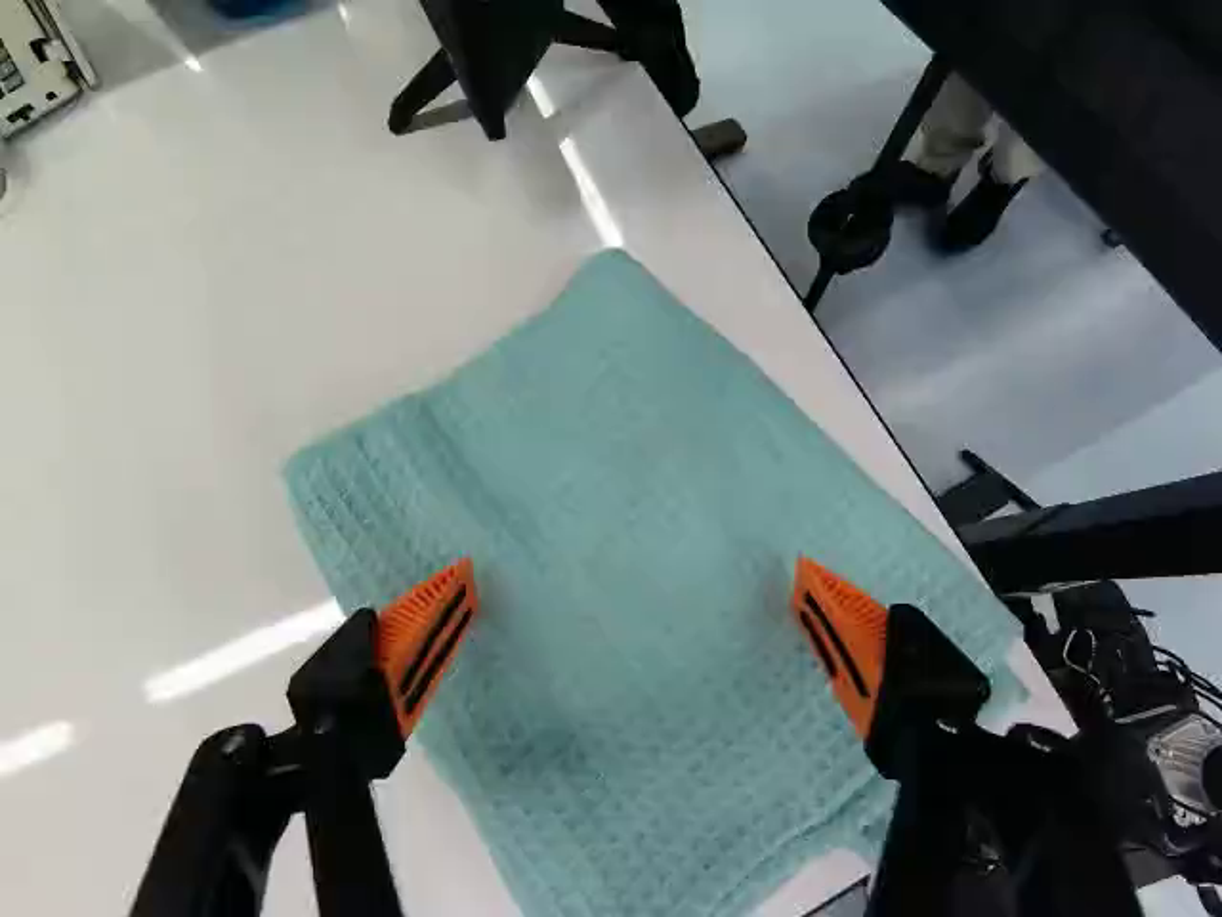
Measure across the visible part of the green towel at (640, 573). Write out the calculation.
Physical span ≈ 24.5 cm
Opposite edges: (491, 349), (823, 848)
Span in the image = √((823 - 491)² + (848 - 349)²) = 599 px
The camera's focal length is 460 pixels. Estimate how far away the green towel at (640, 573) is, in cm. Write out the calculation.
Distance = focal length × physical span / span in the image = 460 × 24.5 / 599 = 18.8 cm
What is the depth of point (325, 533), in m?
0.194
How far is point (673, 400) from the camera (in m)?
0.211
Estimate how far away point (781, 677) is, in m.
0.180
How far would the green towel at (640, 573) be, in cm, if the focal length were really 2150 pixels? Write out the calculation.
Distance = focal length × physical span / span in the image = 2150 × 24.5 / 599 = 87.9 cm
